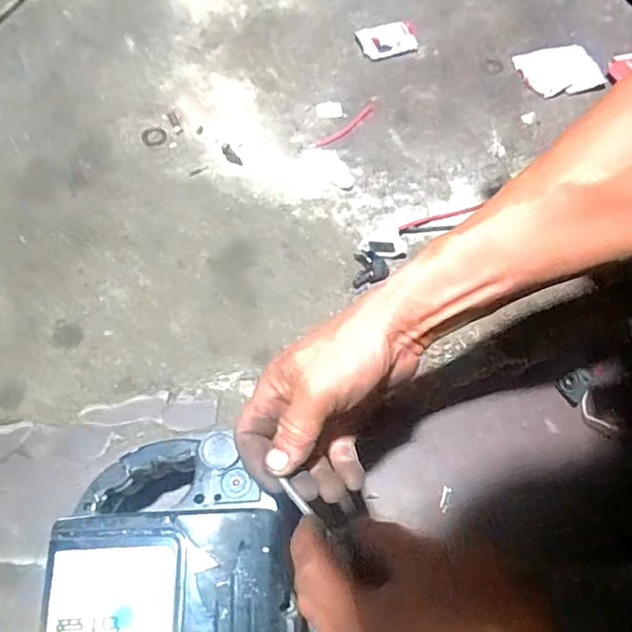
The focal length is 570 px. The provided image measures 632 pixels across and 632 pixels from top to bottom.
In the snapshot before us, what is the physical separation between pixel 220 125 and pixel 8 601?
1.856 ft

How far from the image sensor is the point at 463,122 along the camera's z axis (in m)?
0.724

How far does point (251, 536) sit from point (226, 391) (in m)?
0.179

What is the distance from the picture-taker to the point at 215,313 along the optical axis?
568 millimetres

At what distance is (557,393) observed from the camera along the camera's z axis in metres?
0.497

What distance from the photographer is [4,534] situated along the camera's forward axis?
0.456 meters

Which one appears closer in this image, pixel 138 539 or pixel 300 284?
pixel 138 539

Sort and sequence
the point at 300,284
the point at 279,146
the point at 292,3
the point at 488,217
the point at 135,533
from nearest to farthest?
the point at 488,217 < the point at 135,533 < the point at 300,284 < the point at 279,146 < the point at 292,3

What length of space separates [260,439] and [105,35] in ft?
2.327

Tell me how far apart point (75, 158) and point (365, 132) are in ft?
1.148

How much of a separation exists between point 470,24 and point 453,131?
194 millimetres

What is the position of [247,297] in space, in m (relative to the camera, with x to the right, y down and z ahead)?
(-0.069, -0.015, 0.583)

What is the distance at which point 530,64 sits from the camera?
0.775 metres

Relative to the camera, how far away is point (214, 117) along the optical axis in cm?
74.9

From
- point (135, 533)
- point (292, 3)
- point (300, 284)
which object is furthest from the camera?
point (292, 3)

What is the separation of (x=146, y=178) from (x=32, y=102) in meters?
0.183

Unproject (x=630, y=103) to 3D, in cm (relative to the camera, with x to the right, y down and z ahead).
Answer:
(16.3, -10.8, 30.0)

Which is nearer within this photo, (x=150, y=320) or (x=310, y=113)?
(x=150, y=320)

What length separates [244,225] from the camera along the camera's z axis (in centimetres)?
65.8

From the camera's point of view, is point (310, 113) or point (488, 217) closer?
point (488, 217)

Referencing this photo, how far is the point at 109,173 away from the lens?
711 millimetres

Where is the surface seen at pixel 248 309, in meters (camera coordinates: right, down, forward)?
(-0.066, -0.004, 0.572)

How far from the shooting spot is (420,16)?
81.7 cm
